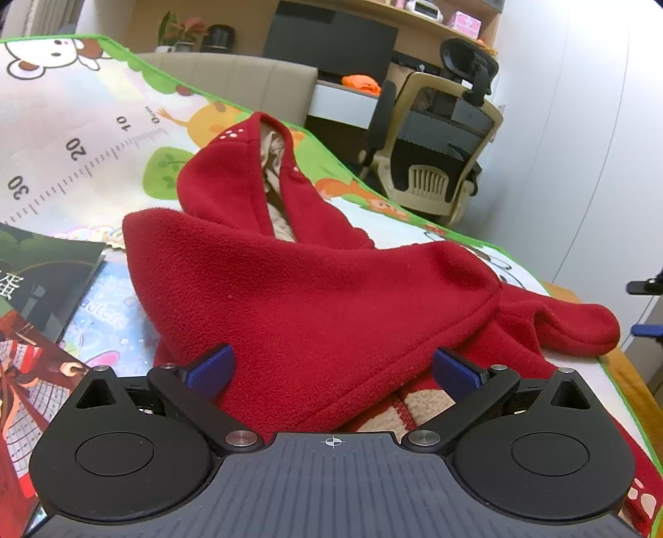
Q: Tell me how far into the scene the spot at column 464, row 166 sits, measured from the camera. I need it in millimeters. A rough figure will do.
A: 1146
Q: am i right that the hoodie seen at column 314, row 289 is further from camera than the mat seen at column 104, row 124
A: no
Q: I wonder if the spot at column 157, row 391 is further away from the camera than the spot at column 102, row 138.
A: no
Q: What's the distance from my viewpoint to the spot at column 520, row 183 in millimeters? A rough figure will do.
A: 1107
